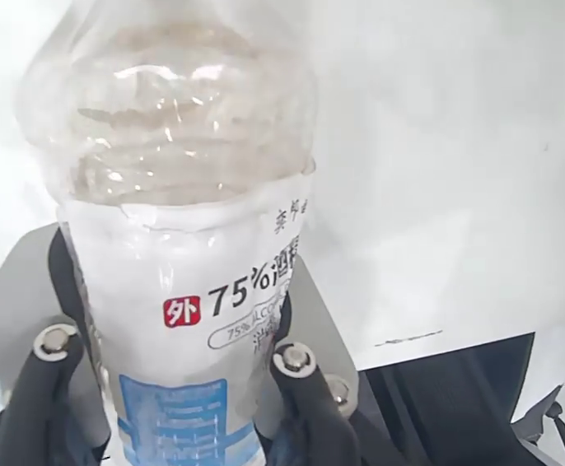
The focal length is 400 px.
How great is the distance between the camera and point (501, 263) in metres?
0.221

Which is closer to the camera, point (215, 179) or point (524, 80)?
point (215, 179)

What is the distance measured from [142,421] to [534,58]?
7.41 inches

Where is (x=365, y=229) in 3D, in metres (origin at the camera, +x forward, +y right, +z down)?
(0.189, 0.036, -0.001)

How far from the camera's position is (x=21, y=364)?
80 millimetres

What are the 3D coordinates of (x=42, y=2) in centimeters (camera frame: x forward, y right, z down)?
(11.1, -7.3, -7.3)

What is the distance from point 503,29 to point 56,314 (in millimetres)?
179

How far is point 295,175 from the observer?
81mm

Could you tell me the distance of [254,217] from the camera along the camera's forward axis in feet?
0.245

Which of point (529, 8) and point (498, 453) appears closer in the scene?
point (529, 8)

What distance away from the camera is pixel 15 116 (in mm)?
121

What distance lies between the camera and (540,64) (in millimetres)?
174

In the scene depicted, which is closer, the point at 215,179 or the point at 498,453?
the point at 215,179

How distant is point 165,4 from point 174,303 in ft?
0.175

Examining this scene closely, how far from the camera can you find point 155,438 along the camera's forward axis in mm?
98

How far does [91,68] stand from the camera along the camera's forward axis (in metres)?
0.060
